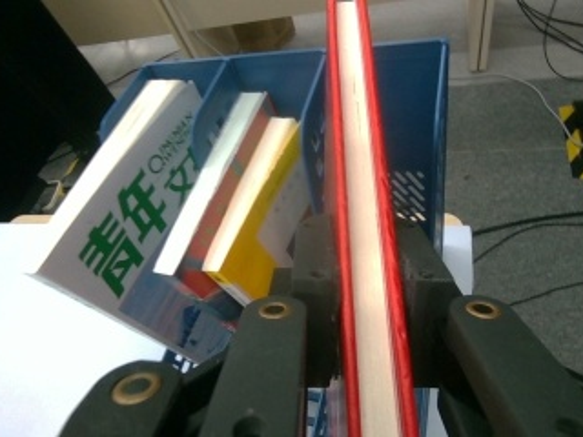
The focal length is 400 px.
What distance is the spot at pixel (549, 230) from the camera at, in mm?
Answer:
The depth is 1077 mm.
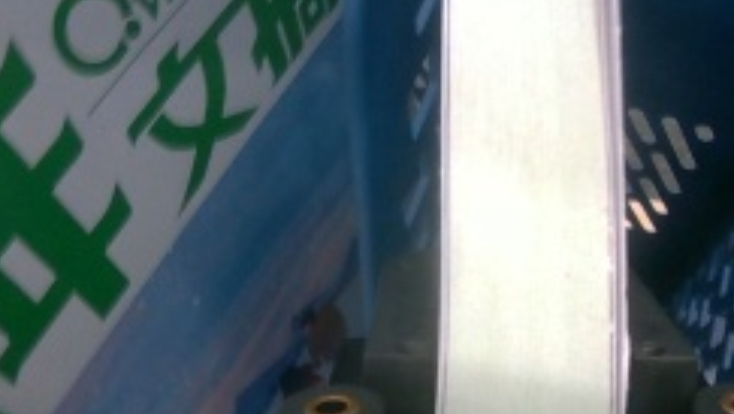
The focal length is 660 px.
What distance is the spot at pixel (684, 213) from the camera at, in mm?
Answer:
The depth is 245 mm.
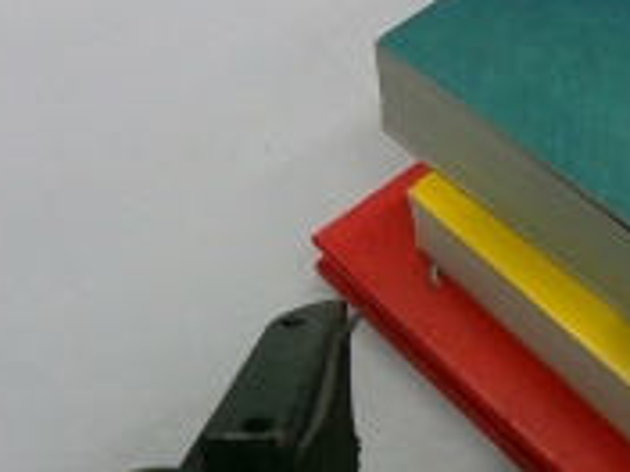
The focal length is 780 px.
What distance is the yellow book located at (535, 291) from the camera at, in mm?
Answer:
The depth is 116 mm.
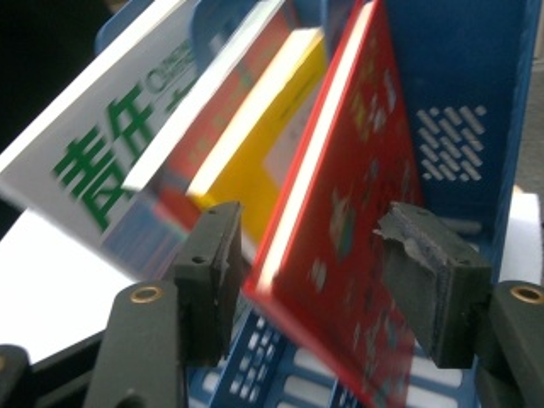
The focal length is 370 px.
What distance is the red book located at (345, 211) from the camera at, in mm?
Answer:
The depth is 163 mm.
